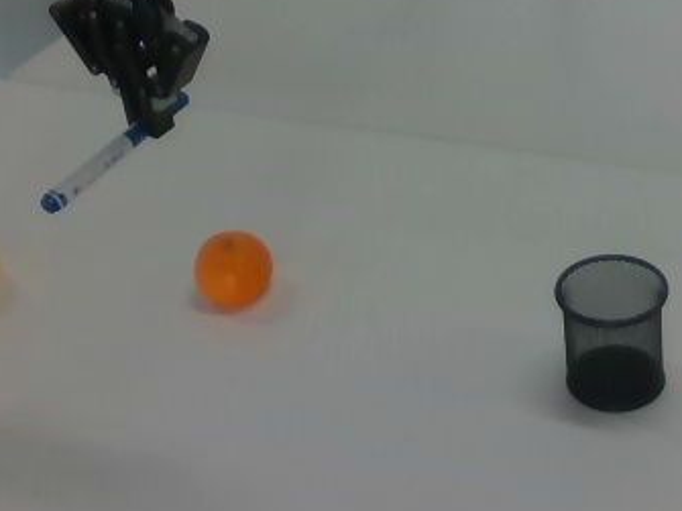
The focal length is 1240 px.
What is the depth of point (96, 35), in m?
0.871
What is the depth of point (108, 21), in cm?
86.4
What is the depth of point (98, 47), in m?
0.878
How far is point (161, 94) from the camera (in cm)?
87.4
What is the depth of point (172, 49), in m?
0.840
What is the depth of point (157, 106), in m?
0.894
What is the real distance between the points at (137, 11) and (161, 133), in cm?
10.5
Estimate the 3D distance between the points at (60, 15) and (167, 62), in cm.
10.2
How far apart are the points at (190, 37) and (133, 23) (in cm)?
4.3
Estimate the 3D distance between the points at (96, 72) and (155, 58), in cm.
5.6
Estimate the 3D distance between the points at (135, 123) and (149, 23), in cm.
10.4
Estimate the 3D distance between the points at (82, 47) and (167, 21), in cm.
9.3
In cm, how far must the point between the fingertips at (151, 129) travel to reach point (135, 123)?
1.3
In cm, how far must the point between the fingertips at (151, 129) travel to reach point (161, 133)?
1.9
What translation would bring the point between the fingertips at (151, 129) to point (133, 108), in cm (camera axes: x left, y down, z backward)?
1.1, -1.4, 1.2
